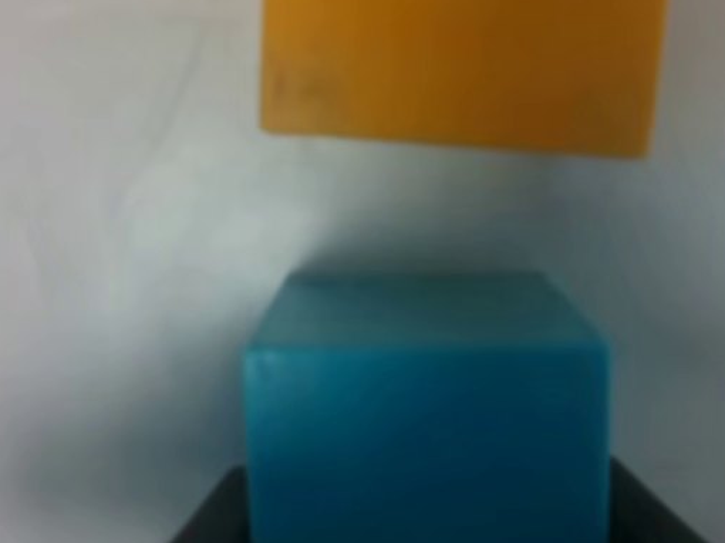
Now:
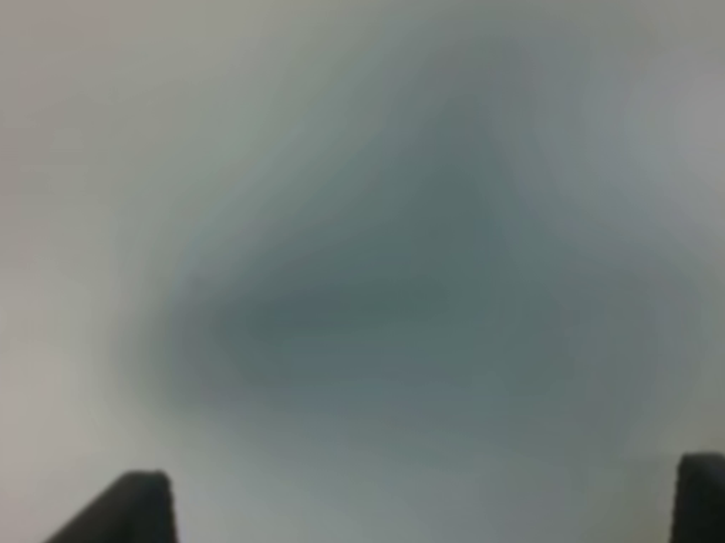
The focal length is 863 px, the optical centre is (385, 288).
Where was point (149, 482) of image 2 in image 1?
on the gripper
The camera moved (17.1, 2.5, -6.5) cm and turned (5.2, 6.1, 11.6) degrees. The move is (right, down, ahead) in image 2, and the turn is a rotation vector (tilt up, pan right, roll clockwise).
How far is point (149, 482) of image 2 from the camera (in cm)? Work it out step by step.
In image 1: it moves with the camera, so can't triangulate
Depth ≈ 11.1 cm
